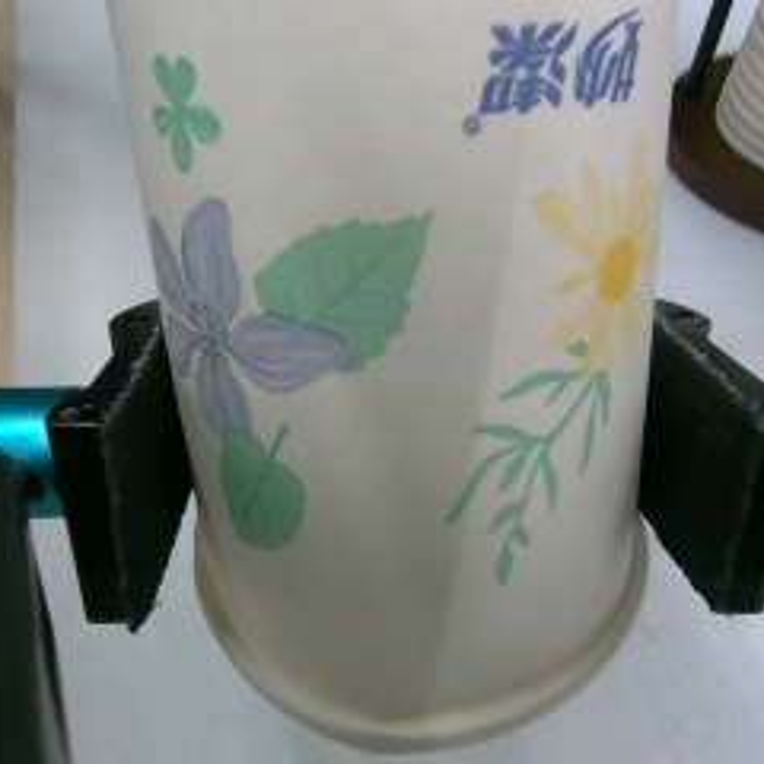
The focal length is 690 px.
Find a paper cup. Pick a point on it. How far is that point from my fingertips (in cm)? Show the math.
Where the fingertips would meet: at (400, 434), depth: about 11.2 cm
Paper cup: at (399, 151), depth: about 6.0 cm
Ahead = object depth - fingertip depth = 6.0 - 11.2 = -5.2 cm
Right of the fingertips: about -0.4 cm
Down from the fingertips: about -2.8 cm
Total distance = sqrt(ahead^2 + right^2 + down^2) = sqrt((-5.2)^2 + (-0.4)^2 + (-2.8)^2) = 5.9 cm
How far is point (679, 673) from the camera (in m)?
0.153
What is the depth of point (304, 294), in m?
0.066
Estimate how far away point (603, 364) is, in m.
0.074
